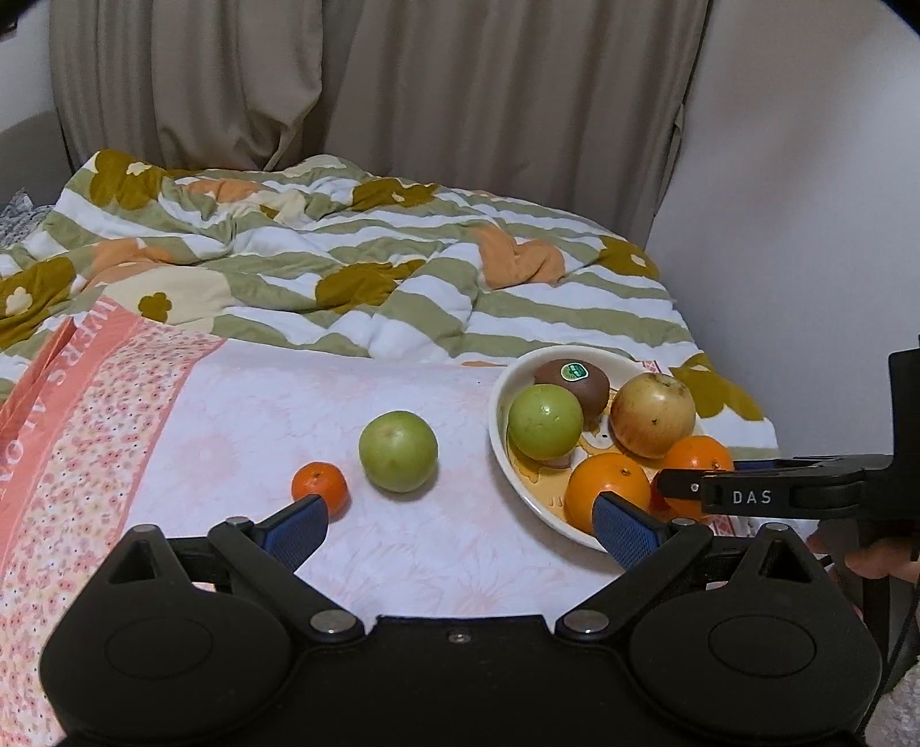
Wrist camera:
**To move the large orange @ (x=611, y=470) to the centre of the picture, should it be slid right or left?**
left

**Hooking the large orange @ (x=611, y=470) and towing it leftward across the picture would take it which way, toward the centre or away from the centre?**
toward the centre

